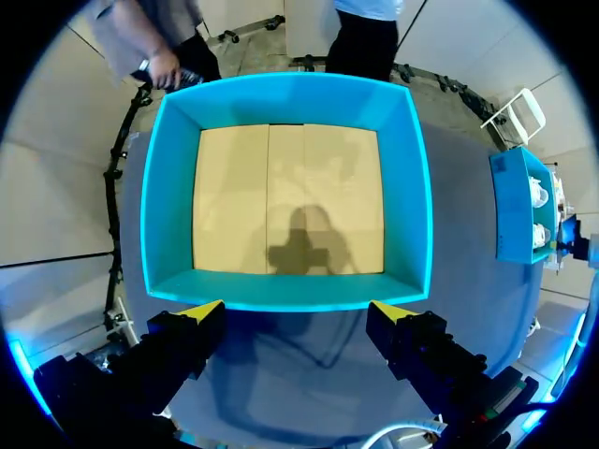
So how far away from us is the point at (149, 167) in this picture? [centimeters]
20.4 centimeters
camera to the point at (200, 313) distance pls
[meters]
0.079 meters
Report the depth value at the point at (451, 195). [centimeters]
34.6 centimeters
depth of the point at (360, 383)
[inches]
13.5 inches
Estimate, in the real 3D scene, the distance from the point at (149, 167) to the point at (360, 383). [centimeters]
58.2 centimeters
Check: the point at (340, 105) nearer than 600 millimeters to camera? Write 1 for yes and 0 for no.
1
